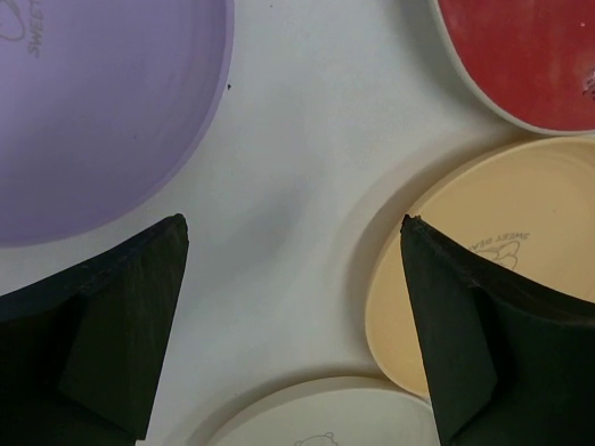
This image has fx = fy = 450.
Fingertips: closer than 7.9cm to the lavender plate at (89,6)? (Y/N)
N

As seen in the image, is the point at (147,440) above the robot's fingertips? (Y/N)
N

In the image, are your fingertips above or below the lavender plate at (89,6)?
below

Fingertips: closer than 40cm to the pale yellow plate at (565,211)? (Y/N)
Y

